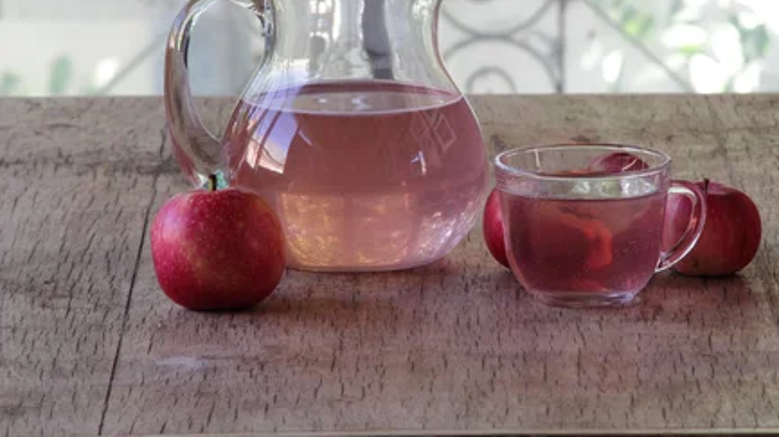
In camera coordinates, the pitcher handle at (180, 96) has a depth of 1.3 m.
The width of the glass cup is 0.1 m.
